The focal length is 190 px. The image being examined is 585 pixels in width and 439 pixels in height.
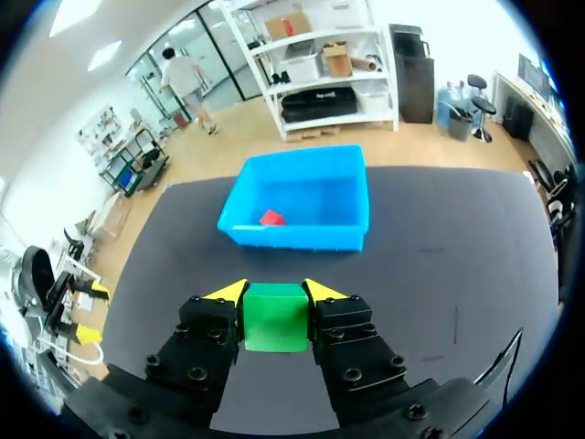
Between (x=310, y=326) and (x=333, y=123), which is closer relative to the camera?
(x=310, y=326)

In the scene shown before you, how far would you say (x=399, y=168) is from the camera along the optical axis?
1.083 ft

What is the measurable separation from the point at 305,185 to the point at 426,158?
1335 mm

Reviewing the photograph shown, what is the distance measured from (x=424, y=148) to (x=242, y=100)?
3086mm

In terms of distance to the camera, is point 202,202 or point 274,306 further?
point 202,202

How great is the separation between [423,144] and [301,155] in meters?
1.512

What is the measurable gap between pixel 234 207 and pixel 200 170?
2.006m

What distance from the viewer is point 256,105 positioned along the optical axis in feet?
8.920

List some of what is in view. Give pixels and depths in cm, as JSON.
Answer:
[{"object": "box", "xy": [302, 240], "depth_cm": 27.3}, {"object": "red cube", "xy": [271, 219], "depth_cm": 32.4}, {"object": "green cube", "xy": [275, 316], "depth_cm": 8.6}]

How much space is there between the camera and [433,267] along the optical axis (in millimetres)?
210

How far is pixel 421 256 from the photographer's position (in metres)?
0.227

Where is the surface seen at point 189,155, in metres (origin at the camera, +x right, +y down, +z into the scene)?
(-1.324, -0.821, 2.466)

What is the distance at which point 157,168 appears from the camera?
2512 mm

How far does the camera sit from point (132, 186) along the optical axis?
2.786 meters

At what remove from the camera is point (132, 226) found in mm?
2142

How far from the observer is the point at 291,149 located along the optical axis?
1.709 m

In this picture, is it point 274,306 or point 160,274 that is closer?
point 274,306

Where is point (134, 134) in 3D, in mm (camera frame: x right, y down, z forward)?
(-2990, -1592, 2844)
